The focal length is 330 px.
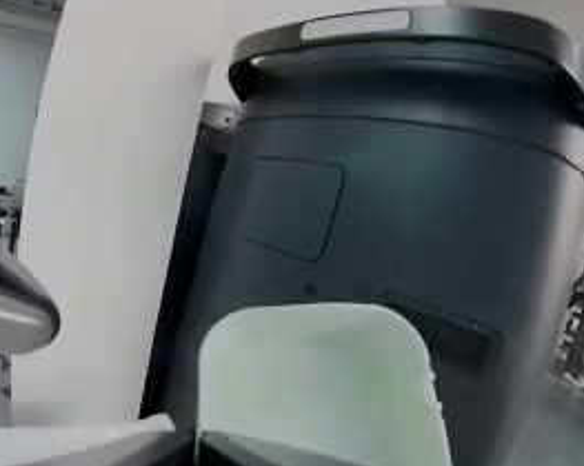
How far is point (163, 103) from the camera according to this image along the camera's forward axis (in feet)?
1.54

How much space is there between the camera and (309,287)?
421 mm

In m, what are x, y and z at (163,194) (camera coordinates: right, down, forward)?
(-0.198, -0.064, 0.497)

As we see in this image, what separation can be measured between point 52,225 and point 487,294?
0.54 m

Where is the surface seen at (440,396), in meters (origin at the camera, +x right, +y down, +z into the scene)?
(0.165, 0.167, 0.335)

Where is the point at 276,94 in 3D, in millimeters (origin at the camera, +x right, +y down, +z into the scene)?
(-17, -207, 494)

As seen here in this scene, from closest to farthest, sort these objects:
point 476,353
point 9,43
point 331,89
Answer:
point 476,353 → point 331,89 → point 9,43

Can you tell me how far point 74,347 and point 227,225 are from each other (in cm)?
32.0

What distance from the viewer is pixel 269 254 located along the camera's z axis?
461 millimetres

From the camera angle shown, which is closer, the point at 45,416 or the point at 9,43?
the point at 45,416

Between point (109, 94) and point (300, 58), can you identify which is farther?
point (300, 58)

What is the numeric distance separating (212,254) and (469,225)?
1.214 ft

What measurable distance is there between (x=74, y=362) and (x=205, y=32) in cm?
58.3

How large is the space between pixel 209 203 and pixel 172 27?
31.9cm

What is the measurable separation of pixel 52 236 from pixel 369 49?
490mm

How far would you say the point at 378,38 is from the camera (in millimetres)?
344

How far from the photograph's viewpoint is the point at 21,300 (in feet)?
0.41

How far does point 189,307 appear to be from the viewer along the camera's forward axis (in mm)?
553

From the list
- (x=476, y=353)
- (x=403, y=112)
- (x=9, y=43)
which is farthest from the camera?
(x=9, y=43)

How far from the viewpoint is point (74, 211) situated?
40.9cm

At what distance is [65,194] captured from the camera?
0.40 m

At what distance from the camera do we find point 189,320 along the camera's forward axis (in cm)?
54.5
